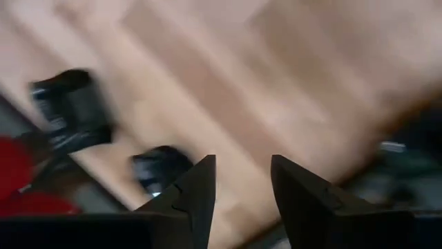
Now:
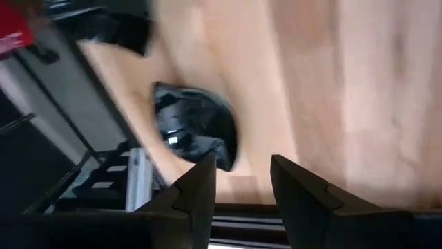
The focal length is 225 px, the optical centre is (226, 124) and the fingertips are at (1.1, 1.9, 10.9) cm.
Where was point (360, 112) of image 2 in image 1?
[266, 108]
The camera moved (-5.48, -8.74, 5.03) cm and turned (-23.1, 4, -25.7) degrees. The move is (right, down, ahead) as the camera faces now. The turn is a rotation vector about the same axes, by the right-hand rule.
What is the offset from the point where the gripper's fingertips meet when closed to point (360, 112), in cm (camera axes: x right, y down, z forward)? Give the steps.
Match in image 1: (266, 108)
Lens distortion: small
With the camera's turn undone = (266, 108) rotated by (23.1, -4, 25.7) degrees = (278, 31)
Disparity in x = 278 - 360 = -82 px
Pixels from centre = 278 - 226 = 52 px
Depth = (focal length · move right - pixels from centre · move ahead) / disparity = (225 · (-5.48) - 52 · 5.03) / (-82) = (-1233 - 261.56) / (-82) = -1494.56 / (-82) = 18.2 cm
Right of the camera = (x - centre x) · depth / focal length = (360 - 226) · 18.2 / 225 = 10.8 cm
Down from the camera = (y - centre y) · depth / focal length = (112 - 124) · 18.2 / 225 = -1.0 cm
Offset = (right, down, depth) - fingertips = (10.8, -1.0, 18.2) - (1.1, 1.9, 10.9) = (9.7, -2.9, 7.3) cm
Between the fingers? no
